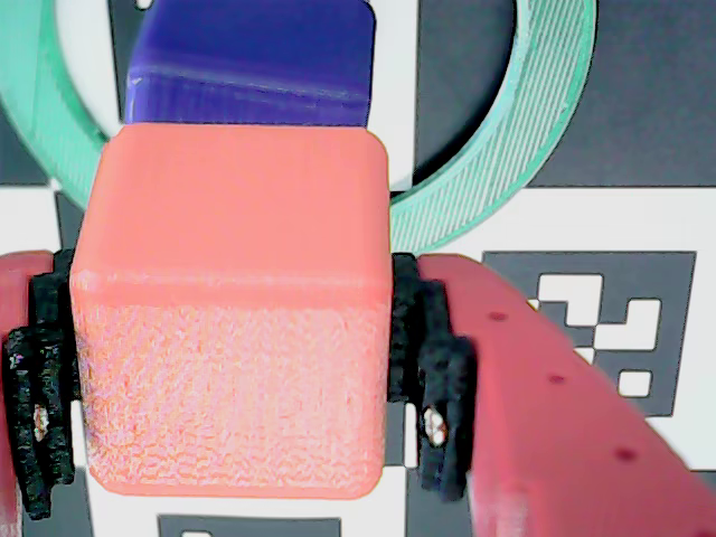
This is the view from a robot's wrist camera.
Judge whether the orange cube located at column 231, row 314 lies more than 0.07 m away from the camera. yes
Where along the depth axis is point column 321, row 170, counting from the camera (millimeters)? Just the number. 117
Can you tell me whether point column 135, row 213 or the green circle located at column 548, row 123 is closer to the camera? point column 135, row 213
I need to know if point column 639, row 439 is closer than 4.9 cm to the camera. no
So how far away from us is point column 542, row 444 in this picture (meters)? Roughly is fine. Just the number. 0.08
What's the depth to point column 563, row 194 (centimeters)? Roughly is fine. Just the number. 23
